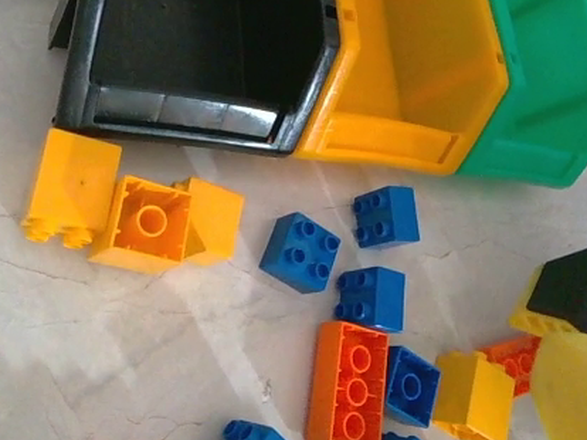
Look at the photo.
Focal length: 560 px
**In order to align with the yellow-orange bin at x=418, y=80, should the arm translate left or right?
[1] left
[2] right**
[2]

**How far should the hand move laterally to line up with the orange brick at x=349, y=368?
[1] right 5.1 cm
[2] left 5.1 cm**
[1]

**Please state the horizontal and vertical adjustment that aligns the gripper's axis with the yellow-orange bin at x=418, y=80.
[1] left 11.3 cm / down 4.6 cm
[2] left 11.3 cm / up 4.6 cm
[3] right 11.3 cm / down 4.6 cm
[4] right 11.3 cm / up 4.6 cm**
[3]

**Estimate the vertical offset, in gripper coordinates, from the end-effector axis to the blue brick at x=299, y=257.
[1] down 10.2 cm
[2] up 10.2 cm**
[1]

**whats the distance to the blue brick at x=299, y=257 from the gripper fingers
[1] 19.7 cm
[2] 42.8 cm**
[1]

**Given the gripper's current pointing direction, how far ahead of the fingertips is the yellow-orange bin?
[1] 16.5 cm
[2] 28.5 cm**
[2]

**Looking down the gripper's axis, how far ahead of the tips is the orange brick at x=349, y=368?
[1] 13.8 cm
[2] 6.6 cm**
[1]

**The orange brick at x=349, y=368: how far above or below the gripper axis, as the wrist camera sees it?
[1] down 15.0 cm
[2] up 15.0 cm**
[1]

